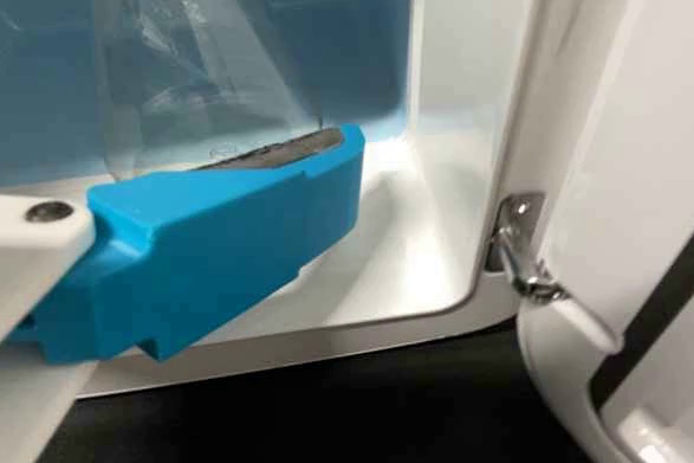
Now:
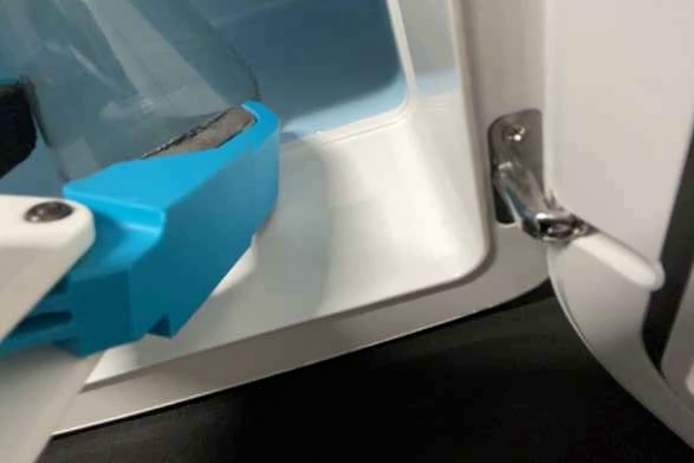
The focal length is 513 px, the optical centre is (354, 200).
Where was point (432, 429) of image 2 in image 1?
[395, 436]
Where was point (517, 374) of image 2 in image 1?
[472, 397]
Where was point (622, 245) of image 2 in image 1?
[593, 315]
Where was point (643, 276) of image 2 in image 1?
[604, 342]
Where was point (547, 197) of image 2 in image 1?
[537, 262]
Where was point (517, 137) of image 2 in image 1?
[521, 209]
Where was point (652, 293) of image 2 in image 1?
[608, 356]
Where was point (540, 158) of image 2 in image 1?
[535, 229]
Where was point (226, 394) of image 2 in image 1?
[204, 382]
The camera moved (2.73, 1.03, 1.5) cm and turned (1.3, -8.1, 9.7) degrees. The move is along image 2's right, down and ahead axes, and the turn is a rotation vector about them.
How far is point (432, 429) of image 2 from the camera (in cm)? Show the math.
Same point in image 1: (395, 436)
Lens distortion: small
Corrected for the turn = (395, 436) rotated by (-1.3, 8.1, -9.7) degrees = (512, 440)
Disparity in x = 512 - 432 = 80 px
Pixels from centre = 512 - 354 = 158 px
Depth = (focal length × move right - pixels from centre × move ahead) / disparity = (513 × 2.73 - 158 × 1.5) / 80 = (1400.49 - 237) / 80 = 1163.49 / 80 = 14.5 cm
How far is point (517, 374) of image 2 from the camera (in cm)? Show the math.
Same point in image 1: (472, 397)
Lens distortion: small
Corrected for the turn = (472, 397) rotated by (-1.3, 8.1, -9.7) degrees = (588, 390)
Disparity in x = 588 - 517 = 71 px
Pixels from centre = 588 - 354 = 234 px
Depth = (focal length × move right - pixels from centre × move ahead) / disparity = (513 × 2.73 - 234 × 1.5) / 71 = (1400.49 - 351) / 71 = 1049.49 / 71 = 14.8 cm
